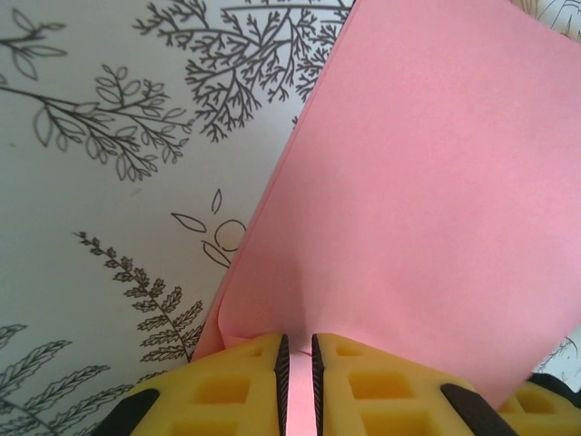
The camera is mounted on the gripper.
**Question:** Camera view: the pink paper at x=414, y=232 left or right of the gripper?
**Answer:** Right

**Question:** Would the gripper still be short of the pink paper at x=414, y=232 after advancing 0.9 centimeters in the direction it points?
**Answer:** Yes

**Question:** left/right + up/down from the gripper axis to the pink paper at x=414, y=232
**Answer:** 3.3 centimeters right, 2.3 centimeters up

